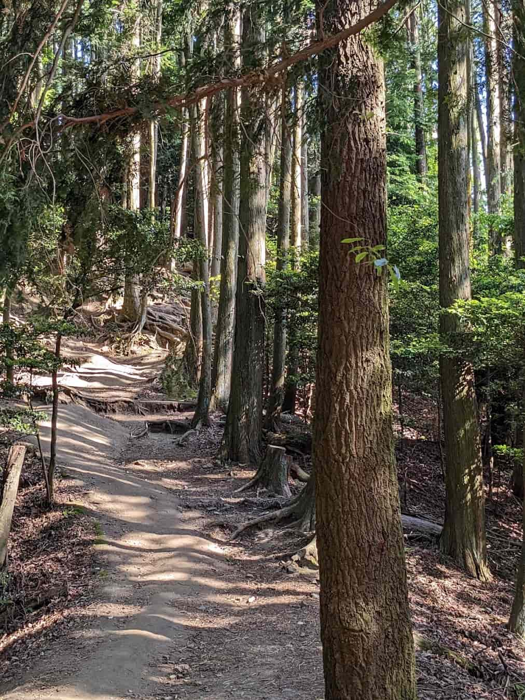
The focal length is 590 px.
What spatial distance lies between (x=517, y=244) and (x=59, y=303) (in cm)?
921

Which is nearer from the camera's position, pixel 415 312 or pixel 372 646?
pixel 372 646

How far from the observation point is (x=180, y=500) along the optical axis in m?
10.2

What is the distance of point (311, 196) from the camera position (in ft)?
64.2

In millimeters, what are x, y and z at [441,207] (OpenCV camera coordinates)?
(2663, -2124, 8766)

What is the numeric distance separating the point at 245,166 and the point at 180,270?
22.8m

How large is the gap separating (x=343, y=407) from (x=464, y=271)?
5.79 meters

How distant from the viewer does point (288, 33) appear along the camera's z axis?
515 cm

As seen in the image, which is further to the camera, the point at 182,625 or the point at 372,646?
the point at 182,625

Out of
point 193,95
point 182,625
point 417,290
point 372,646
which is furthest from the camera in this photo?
point 417,290

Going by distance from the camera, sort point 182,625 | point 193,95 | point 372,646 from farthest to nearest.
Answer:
point 182,625 → point 193,95 → point 372,646

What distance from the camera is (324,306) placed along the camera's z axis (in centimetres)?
380

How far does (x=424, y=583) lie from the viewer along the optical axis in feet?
25.4

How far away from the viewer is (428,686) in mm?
4766

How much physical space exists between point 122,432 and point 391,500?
39.2ft

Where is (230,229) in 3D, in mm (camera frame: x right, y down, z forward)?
(-756, -2801, 13758)

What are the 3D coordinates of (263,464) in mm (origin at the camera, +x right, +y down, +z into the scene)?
(23, 2060, 10625)

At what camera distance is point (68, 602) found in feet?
22.2

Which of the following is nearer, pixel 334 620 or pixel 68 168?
pixel 334 620

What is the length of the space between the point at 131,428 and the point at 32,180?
1145cm

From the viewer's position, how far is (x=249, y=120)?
4.43 m

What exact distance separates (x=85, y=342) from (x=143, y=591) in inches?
688

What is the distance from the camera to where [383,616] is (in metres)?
3.62
